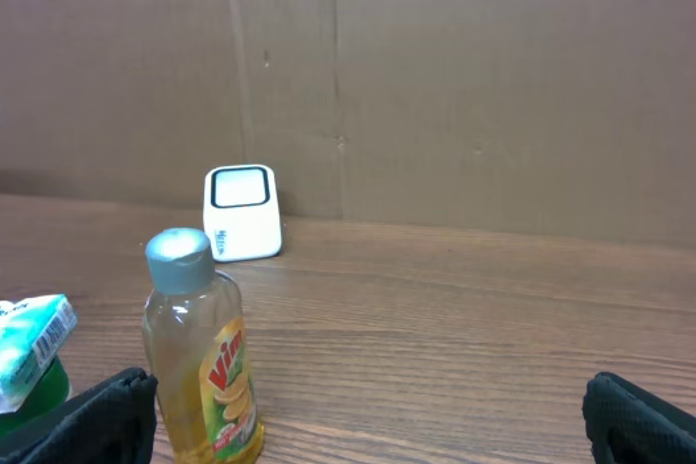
Suppose the yellow bottle at (195, 348) is to be moved into the teal packet at (17, 331)'s column of the photo. Is the needed shift toward the left? Answer: yes
Looking through the camera, which side of the yellow bottle at (195, 348) does the teal packet at (17, 331) not sit on, left or right? Answer: right
